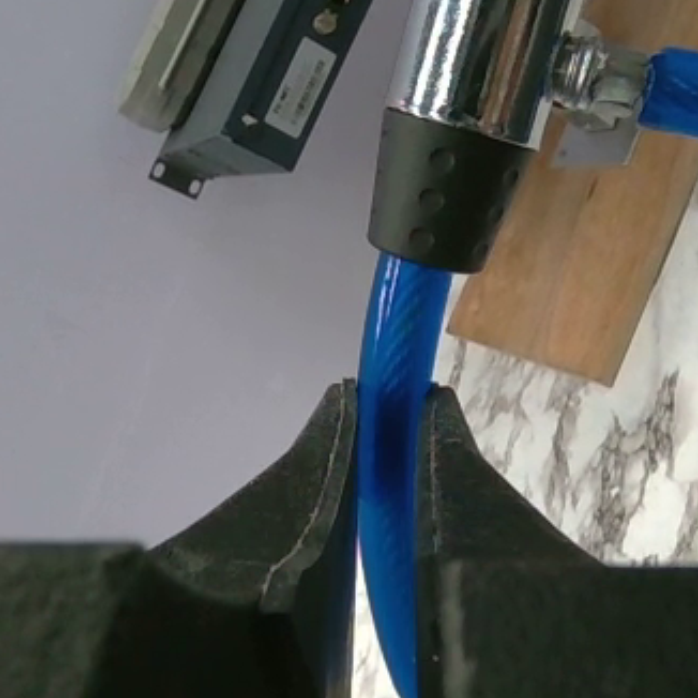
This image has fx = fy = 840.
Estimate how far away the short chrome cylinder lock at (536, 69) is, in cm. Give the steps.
True span ≈ 3.5 cm
Endpoints: (408, 36), (638, 96)
Span in the image = sqrt((638 - 408)^2 + (96 - 36)^2) = 238 px
Depth = focal length * true span / span in the image = 840 * 3.5 / 238 = 12.4 cm
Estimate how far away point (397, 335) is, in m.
0.132
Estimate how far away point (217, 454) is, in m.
0.746
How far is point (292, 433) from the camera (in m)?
0.784
